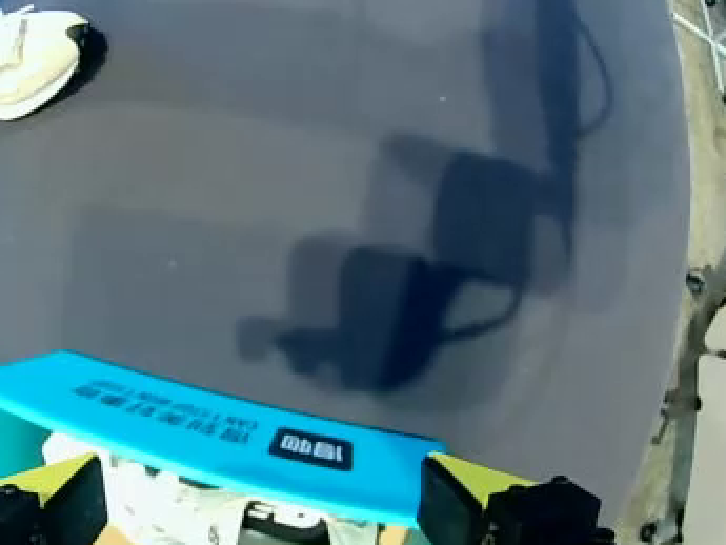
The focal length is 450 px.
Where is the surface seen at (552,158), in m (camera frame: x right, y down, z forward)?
(0.174, -0.101, 0.368)

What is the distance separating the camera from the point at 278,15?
362mm

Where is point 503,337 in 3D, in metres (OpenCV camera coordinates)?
(0.121, 0.053, 0.363)

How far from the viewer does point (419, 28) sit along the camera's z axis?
0.366 m

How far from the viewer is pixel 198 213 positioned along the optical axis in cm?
35.7

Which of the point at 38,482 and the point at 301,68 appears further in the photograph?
the point at 301,68

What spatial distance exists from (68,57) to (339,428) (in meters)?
0.412

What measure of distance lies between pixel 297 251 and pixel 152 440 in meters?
0.188

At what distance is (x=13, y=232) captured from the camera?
0.351 metres

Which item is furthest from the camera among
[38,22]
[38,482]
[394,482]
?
[38,22]

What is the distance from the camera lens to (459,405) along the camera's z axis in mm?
361

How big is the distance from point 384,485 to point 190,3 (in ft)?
1.480

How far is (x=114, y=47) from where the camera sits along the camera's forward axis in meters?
0.357

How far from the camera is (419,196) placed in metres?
0.363

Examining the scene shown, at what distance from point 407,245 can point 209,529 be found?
260 millimetres

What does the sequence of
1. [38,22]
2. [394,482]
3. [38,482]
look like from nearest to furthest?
[38,482], [394,482], [38,22]

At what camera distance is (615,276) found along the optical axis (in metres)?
0.368

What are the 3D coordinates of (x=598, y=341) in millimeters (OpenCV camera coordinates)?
(221, 59, 367)

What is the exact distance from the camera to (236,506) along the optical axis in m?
0.252

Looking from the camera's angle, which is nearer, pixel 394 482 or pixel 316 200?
pixel 394 482

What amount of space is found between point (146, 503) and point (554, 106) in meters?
0.473

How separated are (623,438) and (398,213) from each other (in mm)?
314

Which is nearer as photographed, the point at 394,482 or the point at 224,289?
the point at 394,482
